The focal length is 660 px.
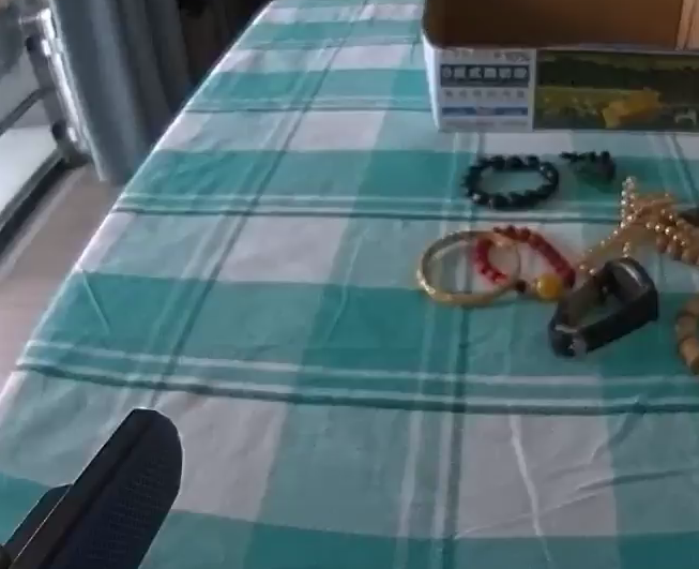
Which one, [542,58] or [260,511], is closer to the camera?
[260,511]

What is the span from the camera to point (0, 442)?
0.35m

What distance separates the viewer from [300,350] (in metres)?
0.39

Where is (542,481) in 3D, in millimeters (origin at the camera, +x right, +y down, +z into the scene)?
(91, 97, 302)

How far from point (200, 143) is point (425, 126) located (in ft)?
0.69

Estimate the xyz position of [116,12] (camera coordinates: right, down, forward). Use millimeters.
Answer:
(-717, -778, 1760)

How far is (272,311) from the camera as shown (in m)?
0.41

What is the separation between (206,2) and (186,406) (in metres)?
2.26

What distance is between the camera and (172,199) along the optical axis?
1.731 ft

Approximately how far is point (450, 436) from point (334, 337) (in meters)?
0.10

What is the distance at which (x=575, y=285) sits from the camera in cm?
40.0

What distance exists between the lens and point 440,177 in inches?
20.25

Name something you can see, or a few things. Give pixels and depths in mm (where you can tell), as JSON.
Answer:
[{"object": "pearl strand", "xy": [637, 221]}, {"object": "teal checked cloth", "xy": [353, 431], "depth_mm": 339}, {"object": "gold bangle", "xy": [453, 269]}, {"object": "dark bead bracelet", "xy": [512, 177]}, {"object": "black watch", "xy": [604, 320], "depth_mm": 343}, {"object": "open cardboard box", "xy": [578, 55], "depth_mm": 500}]

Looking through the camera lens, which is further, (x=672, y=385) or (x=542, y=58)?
(x=542, y=58)

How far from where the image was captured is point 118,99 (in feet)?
6.22

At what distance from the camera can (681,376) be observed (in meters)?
0.34

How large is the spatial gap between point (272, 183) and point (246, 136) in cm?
9.3

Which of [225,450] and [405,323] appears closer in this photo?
[225,450]
